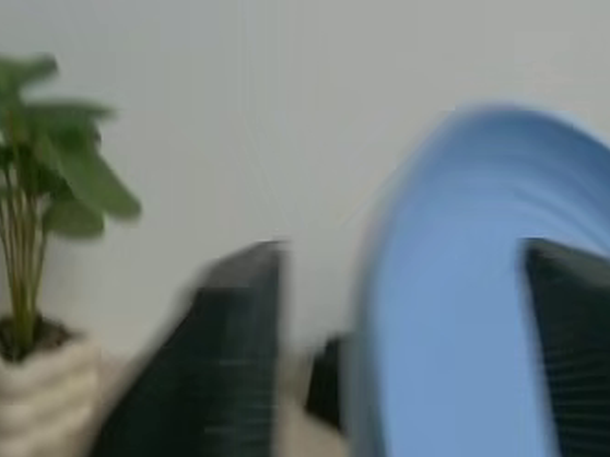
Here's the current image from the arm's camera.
Pixel (596, 301) sits 80 mm from the camera.
Seen from the camera, the small potted plant at (6, 218) lies at a depth of 517 mm.
Measured from the camera, pixel (581, 150) is 250 mm away.
Pixel (19, 150) is at a depth of 486 mm.
In the depth comparison of pixel (50, 163) and pixel (594, 163), the closer one is pixel (594, 163).
Relative to the camera, pixel (540, 155) sits at a depth of 240 mm.
